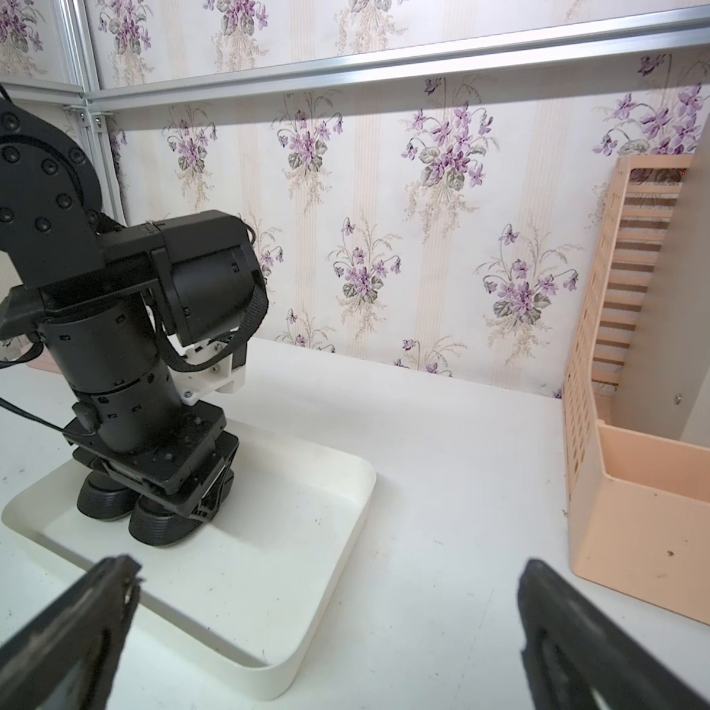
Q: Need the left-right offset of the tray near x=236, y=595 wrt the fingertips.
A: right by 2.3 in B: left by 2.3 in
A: B
